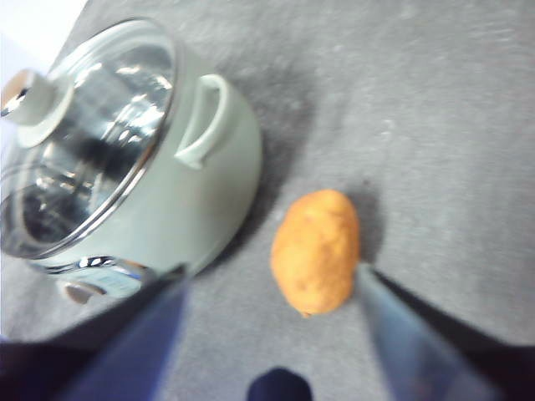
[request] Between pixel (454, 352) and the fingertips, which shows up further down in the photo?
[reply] Pixel (454, 352)
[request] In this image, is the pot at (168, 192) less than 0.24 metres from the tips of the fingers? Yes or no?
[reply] Yes
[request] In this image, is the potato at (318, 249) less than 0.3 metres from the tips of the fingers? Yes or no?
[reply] Yes
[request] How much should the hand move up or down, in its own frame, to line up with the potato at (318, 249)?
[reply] Down: 0.056 metres
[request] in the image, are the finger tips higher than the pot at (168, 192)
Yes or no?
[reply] No
